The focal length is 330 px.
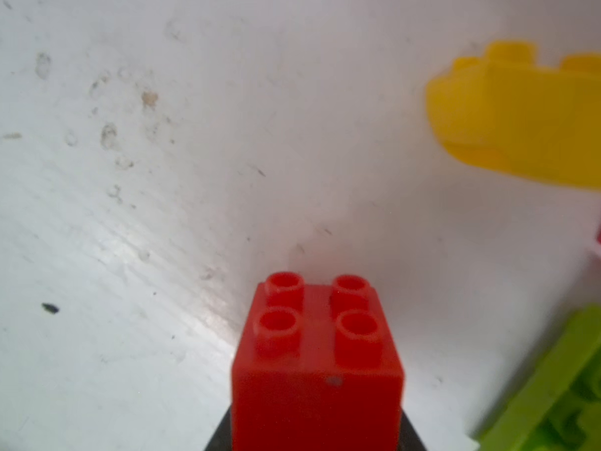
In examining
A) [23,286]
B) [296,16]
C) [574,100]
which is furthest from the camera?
[23,286]

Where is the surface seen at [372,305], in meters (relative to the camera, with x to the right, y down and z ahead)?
(0.018, 0.019, 0.085)

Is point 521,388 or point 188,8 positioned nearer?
point 188,8

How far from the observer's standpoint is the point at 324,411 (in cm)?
6.7

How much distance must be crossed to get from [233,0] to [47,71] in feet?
0.169

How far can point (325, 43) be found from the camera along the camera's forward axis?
85mm

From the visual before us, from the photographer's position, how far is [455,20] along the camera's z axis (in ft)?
0.272

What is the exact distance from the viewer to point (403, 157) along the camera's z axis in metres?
0.092

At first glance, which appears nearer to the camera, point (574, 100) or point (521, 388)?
point (574, 100)

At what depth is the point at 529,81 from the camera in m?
0.059

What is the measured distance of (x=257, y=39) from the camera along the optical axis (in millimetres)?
85

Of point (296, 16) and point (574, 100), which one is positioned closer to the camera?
point (574, 100)

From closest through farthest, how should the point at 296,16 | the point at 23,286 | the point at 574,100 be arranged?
1. the point at 574,100
2. the point at 296,16
3. the point at 23,286

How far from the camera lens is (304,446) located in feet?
0.225

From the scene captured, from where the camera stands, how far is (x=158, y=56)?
3.43 inches

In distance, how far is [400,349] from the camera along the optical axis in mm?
109

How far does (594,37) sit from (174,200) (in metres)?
0.120

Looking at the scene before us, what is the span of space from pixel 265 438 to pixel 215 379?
0.049 metres

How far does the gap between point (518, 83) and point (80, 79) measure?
10.2 cm

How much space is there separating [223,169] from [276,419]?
60mm

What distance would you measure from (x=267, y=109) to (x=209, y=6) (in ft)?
0.089

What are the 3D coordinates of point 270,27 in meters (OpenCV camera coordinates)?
(-0.008, -0.047, 0.085)

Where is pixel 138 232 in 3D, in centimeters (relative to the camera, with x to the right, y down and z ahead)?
(-4.7, 0.2, 10.0)
